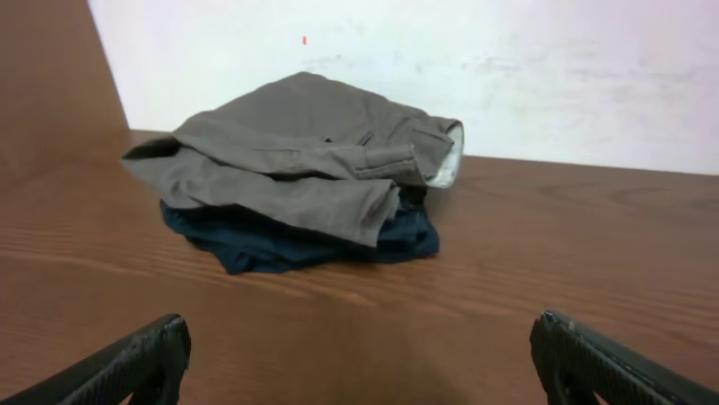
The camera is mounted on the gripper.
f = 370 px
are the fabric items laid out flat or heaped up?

Heaped up

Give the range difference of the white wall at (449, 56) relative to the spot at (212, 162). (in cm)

22.6

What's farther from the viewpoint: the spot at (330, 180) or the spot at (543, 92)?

spot at (543, 92)

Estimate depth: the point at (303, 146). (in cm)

29.9

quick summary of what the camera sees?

A grey cloth item lies on top of a dark blue one on a brown table, with a white surface behind and two black gripper fingers at the bottom corners.

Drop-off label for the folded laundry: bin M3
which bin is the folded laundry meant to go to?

It should go to bin M3.

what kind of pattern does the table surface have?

It has a brown wood-grain pattern.

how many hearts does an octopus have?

An octopus has three hearts.

